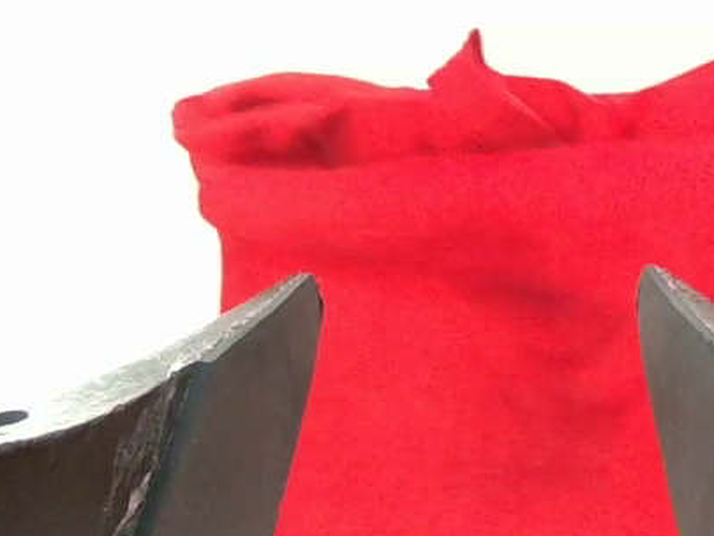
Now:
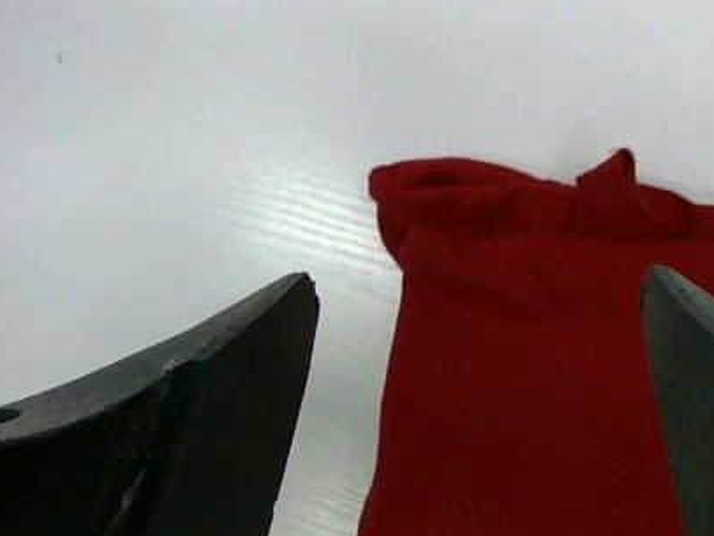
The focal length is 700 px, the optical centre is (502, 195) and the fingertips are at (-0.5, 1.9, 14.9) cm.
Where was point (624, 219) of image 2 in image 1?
[495, 127]
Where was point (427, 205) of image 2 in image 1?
[241, 140]
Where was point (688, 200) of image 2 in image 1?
[577, 89]
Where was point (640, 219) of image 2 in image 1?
[515, 124]
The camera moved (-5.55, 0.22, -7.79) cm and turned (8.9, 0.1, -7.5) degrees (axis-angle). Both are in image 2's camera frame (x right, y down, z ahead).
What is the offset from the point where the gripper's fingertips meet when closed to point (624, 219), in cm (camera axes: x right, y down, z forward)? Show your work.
Same point in image 1: (495, 127)
Lens distortion: small
Without the rotation = (495, 127) rotated by (-8.9, -0.1, 7.5) degrees = (496, 235)
Disparity in x = 496 - 624 = -128 px
Pixels from centre = 496 - 502 = -6 px
Depth = (focal length * move right - pixels from centre * move ahead) / disparity = (700 * (-5.55) - (-6) * (-7.79)) / (-128) = (-3885 - 46.74) / (-128) = -3931.74 / (-128) = 30.7 cm
Right of the camera = (x - centre x) * depth / focal length = (624 - 502) * 30.7 / 700 = 5.4 cm
Down from the camera = (y - centre y) * depth / focal length = (219 - 195) * 30.7 / 700 = 1.1 cm
From the fingertips = (right, down, depth) - fingertips = (5.4, 1.1, 30.7) - (-0.5, 1.9, 14.9) = (5.9, -0.8, 15.8) cm
Would the fingertips close on that exact spot? no
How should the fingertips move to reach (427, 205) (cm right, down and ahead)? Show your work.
Same point in image 1: (241, 140)
Lens distortion: small
Without the rotation = (241, 140) rotated by (-8.9, -0.1, 7.5) degrees = (243, 215)
Disparity in x = 243 - 427 = -184 px
Pixels from centre = 243 - 502 = -259 px
Depth = (focal length * move right - pixels from centre * move ahead) / disparity = (700 * (-5.55) - (-259) * (-7.79)) / (-184) = (-3885 - 2017.61) / (-184) = -5902.61 / (-184) = 32.1 cm
Right of the camera = (x - centre x) * depth / focal length = (427 - 502) * 32.1 / 700 = -3.4 cm
Down from the camera = (y - centre y) * depth / focal length = (205 - 195) * 32.1 / 700 = 0.5 cm
From the fingertips = (right, down, depth) - fingertips = (-3.4, 0.5, 32.1) - (-0.5, 1.9, 14.9) = (-2.9, -1.4, 17.2) cm
Would the fingertips close on that exact spot? no
